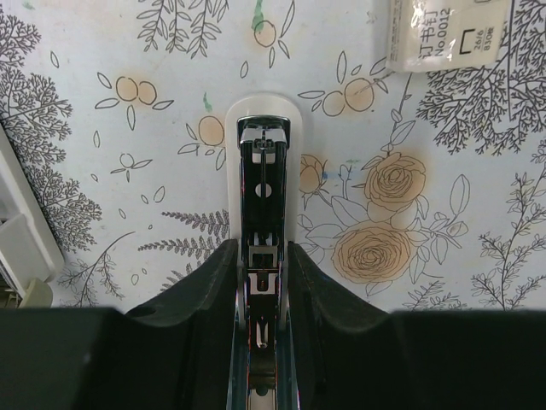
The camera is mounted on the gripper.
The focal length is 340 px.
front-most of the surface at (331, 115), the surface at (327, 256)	The surface at (331, 115).
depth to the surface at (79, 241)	17 cm.
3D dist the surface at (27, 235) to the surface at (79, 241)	2 cm.
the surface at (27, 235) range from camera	16 cm.
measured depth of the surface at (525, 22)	11 cm.
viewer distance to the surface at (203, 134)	14 cm.
